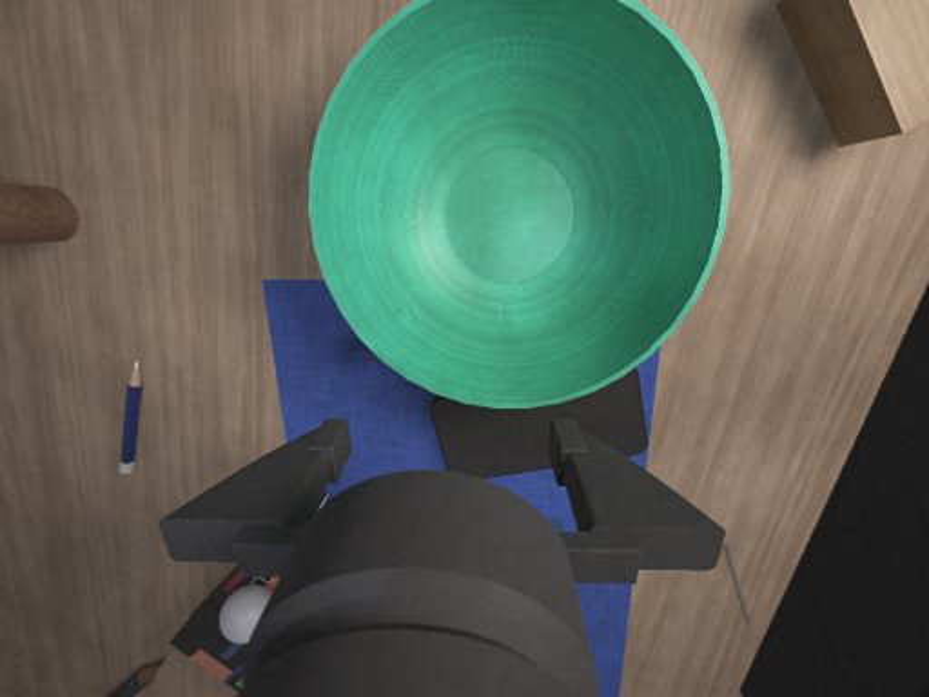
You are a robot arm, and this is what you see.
For the gripper to line up with the driver bit, what vertical move in the gripper's own frame is needed? In mm, please. Digits only. Count up as positive. -> -209
What's the left-right, up-down, front-back correction to get the jaws on the block near (864, 62)? In mm, please. Digits only. Positive means right and up and forward. -> [190, 133, 117]
Estimate how far the bulb sits to the left or right of the gripper tips. In mm, please. Digits only. Positive means right. -> -150
